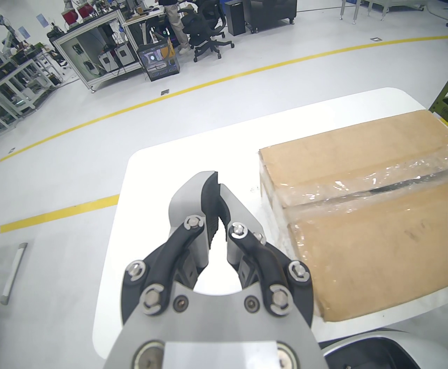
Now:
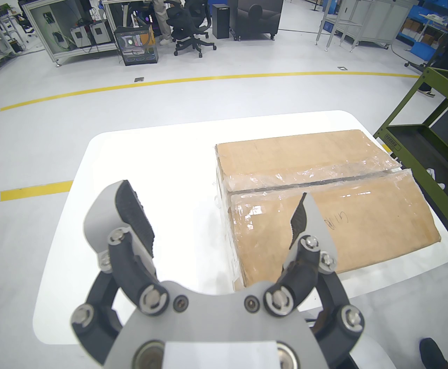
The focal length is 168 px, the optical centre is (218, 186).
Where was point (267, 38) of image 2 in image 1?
[286, 24]
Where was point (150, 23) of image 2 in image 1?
[168, 35]
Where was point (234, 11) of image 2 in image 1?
[247, 4]
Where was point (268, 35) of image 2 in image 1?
[287, 20]
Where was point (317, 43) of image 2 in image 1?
[342, 18]
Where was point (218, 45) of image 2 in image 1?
[236, 42]
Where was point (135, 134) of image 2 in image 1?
[169, 148]
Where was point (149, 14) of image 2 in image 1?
[166, 27]
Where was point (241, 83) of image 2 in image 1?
[265, 75]
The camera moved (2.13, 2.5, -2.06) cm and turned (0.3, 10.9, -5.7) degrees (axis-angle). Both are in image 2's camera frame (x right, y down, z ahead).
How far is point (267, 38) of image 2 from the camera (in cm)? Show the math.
Match in image 1: (286, 24)
Lens distortion: too large to triangulate
Estimated depth: about 297.0 cm
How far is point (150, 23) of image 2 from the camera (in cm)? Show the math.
Match in image 1: (168, 35)
Lens distortion: too large to triangulate
Estimated depth: about 261.8 cm
